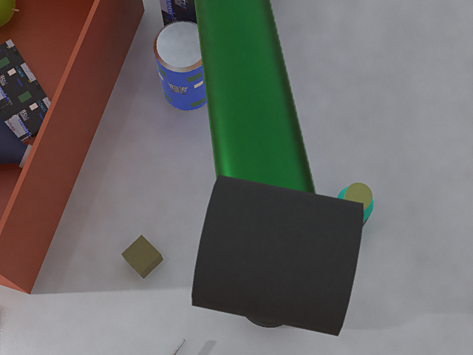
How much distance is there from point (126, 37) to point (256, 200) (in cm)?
73.4

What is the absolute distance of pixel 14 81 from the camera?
1.031 metres

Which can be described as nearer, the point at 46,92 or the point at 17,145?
the point at 17,145

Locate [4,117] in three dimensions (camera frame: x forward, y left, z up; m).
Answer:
(1.016, 0.292, 0.075)

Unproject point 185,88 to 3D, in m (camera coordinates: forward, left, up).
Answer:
(0.961, 0.061, 0.106)

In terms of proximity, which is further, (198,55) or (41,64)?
(41,64)

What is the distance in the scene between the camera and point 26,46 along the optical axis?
1.057 meters

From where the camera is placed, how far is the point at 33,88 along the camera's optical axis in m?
1.028

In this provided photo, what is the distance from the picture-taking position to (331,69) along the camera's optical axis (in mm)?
1048

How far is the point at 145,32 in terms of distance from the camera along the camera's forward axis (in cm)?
106.6

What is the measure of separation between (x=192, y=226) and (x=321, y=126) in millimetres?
209

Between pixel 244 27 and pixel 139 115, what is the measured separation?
0.612 m

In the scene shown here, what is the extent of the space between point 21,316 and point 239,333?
257 mm

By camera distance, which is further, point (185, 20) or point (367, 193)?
point (185, 20)

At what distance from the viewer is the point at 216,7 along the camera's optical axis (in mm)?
451

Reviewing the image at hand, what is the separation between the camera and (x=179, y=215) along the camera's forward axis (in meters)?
0.988

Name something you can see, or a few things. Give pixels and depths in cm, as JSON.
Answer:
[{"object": "can", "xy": [180, 65], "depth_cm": 91.6}]

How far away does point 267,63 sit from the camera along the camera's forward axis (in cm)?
41.4
